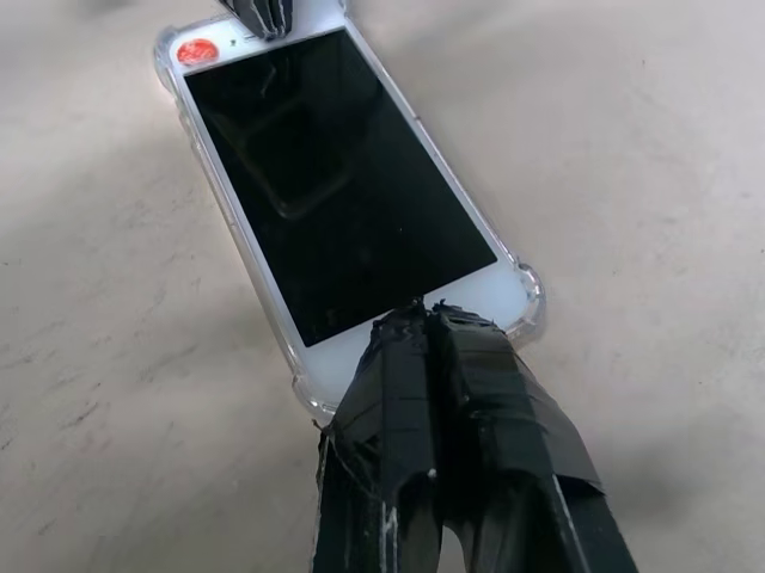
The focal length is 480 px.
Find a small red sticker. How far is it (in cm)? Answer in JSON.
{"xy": [200, 50], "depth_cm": 13.6}
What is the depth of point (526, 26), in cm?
14.2
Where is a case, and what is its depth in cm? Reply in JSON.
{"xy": [317, 17], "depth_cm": 14.4}
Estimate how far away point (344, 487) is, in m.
0.059
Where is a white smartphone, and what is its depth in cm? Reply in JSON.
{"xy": [352, 220], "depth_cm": 11.5}
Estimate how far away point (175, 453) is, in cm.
9.3
